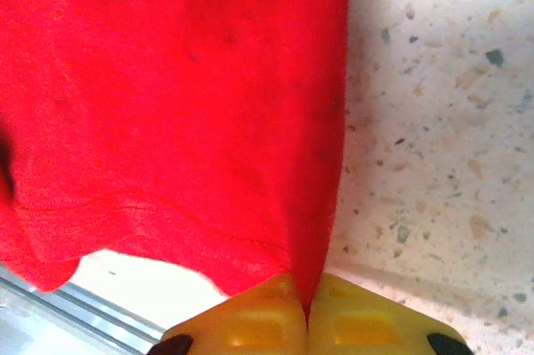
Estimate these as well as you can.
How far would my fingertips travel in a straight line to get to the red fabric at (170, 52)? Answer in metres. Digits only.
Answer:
0.065
